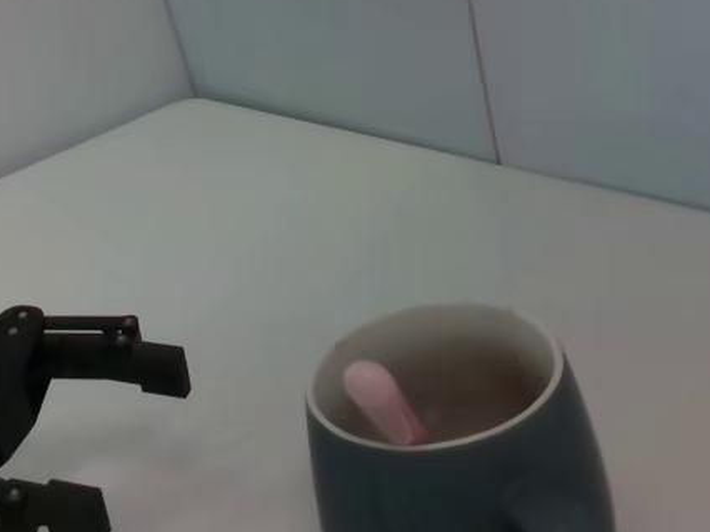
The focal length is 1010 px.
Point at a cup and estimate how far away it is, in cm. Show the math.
Position in the image: (462, 456)
Edge pixels: (309, 433), (594, 433)
Size in the image = 594 − 309 = 285 px
True size ≈ 8.5 cm
Distance = focal length × true size / size in the image = 1010 × 8.5 / 285 = 30.1 cm
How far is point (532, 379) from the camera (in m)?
0.322
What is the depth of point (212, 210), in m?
0.690
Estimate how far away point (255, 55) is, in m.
0.825
